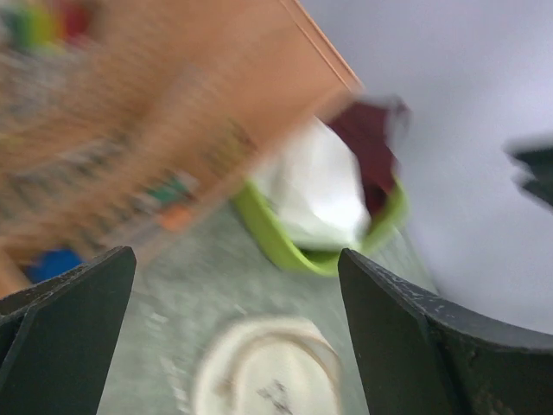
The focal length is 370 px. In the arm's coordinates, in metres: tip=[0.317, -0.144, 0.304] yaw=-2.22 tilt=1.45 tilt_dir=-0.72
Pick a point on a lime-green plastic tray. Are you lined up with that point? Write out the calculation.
Lime-green plastic tray: at (298, 261)
Going straight down, the gripper lands at: (82, 357)
Offset right in the image ≈ 0.224 m
Offset up in the image ≈ 0.133 m
Image right, in the arm's axes = (cos(yaw), sin(yaw)) = (cos(-2.22), sin(-2.22)) = (-0.605, -0.797)
Image up, in the arm's axes = (-sin(yaw), cos(yaw)) = (0.797, -0.605)
Move = offset right × image right + offset up × image up = 0.224 × (-0.605, -0.797) + 0.133 × (0.797, -0.605) = (-0.030, -0.259) m
New position = tip + move = (0.317, -0.144) + (-0.030, -0.259) = (0.287, -0.403) m
Distance to move = √((-0.030)² + (-0.259)²) = 0.261 m
Lined up (within 0.02 m)? 0.261 ≥ 0.02, so no
